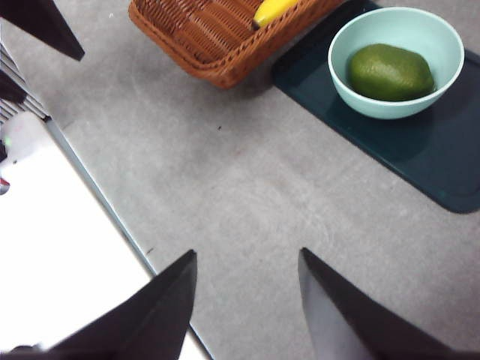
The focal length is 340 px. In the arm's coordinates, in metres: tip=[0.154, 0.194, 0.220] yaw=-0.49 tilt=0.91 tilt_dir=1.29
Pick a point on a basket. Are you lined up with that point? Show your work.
Basket: at (218, 38)
Where the gripper would land if lowered straight down: (302, 323)
Gap right in the image ≈ -0.082 m
Gap up in the image ≈ 0.346 m
Image right, in the arm's axes = (cos(yaw), sin(yaw)) = (cos(-0.49), sin(-0.49)) = (0.882, -0.471)
Image up, in the arm's axes = (-sin(yaw), cos(yaw)) = (0.471, 0.882)
Move = gap right × image right + gap up × image up = -0.082 × (0.882, -0.471) + 0.346 × (0.471, 0.882) = (0.091, 0.344) m
Target = tip + move = (0.154, 0.194) + (0.091, 0.344) = (0.245, 0.538) m
Distance to move = √(0.091² + 0.344²) = 0.356 m
Lined up (within 0.02 m)? 0.356 ≥ 0.02, so no
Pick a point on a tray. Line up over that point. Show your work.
Tray: at (420, 150)
Where the gripper would land if lowered straight down: (302, 323)
Gap right in the image ≈ 0.127 m
Gap up in the image ≈ 0.155 m
Image right, in the arm's axes = (cos(yaw), sin(yaw)) = (cos(-0.49), sin(-0.49)) = (0.882, -0.471)
Image up, in the arm's axes = (-sin(yaw), cos(yaw)) = (0.471, 0.882)
Move = gap right × image right + gap up × image up = 0.127 × (0.882, -0.471) + 0.155 × (0.471, 0.882) = (0.185, 0.077) m
Target = tip + move = (0.154, 0.194) + (0.185, 0.077) = (0.339, 0.271) m
Distance to move = √(0.185² + 0.077²) = 0.200 m
Already lined up (within 0.02 m)? 0.200 ≥ 0.02, so no
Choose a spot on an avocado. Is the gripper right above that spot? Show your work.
Avocado: at (390, 73)
Where the gripper would land if lowered straight down: (302, 323)
Gap right in the image ≈ 0.104 m
Gap up in the image ≈ 0.213 m
Image right, in the arm's axes = (cos(yaw), sin(yaw)) = (cos(-0.49), sin(-0.49)) = (0.882, -0.471)
Image up, in the arm's axes = (-sin(yaw), cos(yaw)) = (0.471, 0.882)
Move = gap right × image right + gap up × image up = 0.104 × (0.882, -0.471) + 0.213 × (0.471, 0.882) = (0.192, 0.139) m
Target = tip + move = (0.154, 0.194) + (0.192, 0.139) = (0.346, 0.333) m
Distance to move = √(0.192² + 0.139²) = 0.237 m
Lined up (within 0.02 m)? 0.237 ≥ 0.02, so no
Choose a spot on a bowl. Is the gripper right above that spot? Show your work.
Bowl: at (444, 41)
Where the gripper would land if lowered straight down: (302, 323)
Gap right in the image ≈ 0.159 m
Gap up in the image ≈ 0.242 m
Image right, in the arm's axes = (cos(yaw), sin(yaw)) = (cos(-0.49), sin(-0.49)) = (0.882, -0.471)
Image up, in the arm's axes = (-sin(yaw), cos(yaw)) = (0.471, 0.882)
Move = gap right × image right + gap up × image up = 0.159 × (0.882, -0.471) + 0.242 × (0.471, 0.882) = (0.254, 0.139) m
Target = tip + move = (0.154, 0.194) + (0.254, 0.139) = (0.408, 0.333) m
Distance to move = √(0.254² + 0.139²) = 0.290 m
Lined up (within 0.02 m)? 0.290 ≥ 0.02, so no
